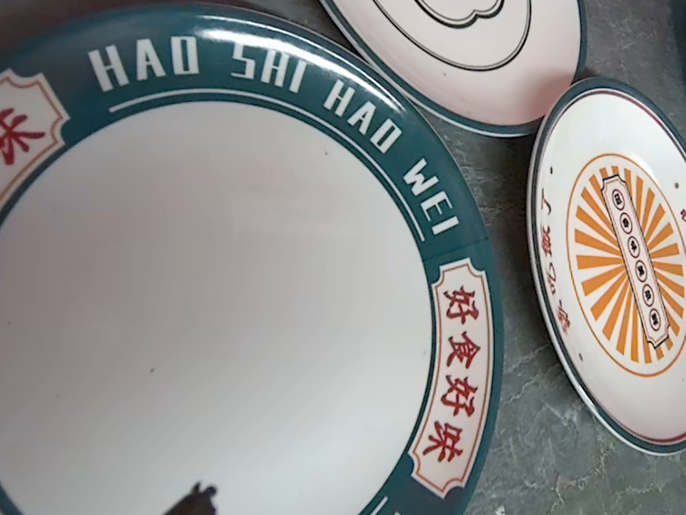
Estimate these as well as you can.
[request] Depth of the spot at pixel (x=580, y=262) minus depth of the spot at pixel (x=69, y=190), in mm?
[reply] 92
[request] How far does the camera sit from the spot at pixel (x=173, y=203), in mm?
[reply] 206
[request] Looking at this photo, is the spot at pixel (x=665, y=327) farther from the camera than the spot at pixel (x=219, y=509)?
[reply] Yes.
[request] Camera-to-spot at pixel (x=527, y=415) range, in mm?
[reply] 261
[request] In this picture, how far from the camera is the spot at pixel (x=2, y=293), in mm?
[reply] 182
[request] What's the 3D distance the spot at pixel (x=69, y=190) to the spot at pixel (x=665, y=327), in mm?
[reply] 278
[request] What is the direct line distance between the spot at pixel (x=173, y=203) and the spot at pixel (x=580, y=262), in mm?
[reply] 182
